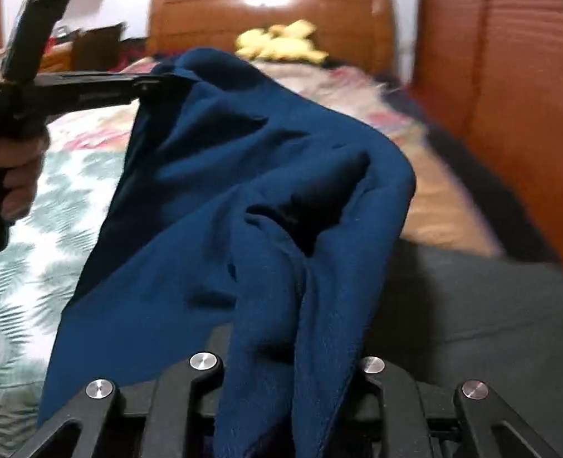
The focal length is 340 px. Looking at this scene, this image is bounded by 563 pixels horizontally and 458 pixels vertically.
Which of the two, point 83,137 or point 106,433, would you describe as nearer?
point 106,433

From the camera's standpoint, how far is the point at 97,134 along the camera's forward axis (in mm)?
933

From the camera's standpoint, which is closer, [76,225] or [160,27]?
[76,225]

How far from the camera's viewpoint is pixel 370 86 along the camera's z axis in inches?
57.35

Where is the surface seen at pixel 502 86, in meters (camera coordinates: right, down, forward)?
(0.561, -0.351, 0.682)

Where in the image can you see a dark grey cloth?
(489, 339)

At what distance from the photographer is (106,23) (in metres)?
1.841

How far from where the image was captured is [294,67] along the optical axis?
1.558 m

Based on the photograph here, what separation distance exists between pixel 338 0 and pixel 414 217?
1.702m

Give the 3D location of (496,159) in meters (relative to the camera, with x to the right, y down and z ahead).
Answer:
(0.550, -0.170, 0.739)

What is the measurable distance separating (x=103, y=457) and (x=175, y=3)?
227.3 centimetres

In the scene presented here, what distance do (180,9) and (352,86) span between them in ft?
3.948

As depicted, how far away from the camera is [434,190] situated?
0.546 m

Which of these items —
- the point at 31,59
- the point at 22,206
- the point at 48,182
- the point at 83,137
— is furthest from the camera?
the point at 83,137

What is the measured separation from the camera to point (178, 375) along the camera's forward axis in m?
0.076

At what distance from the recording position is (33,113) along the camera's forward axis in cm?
16.2

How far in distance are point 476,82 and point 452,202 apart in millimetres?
580

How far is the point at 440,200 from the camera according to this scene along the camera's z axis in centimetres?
52.2
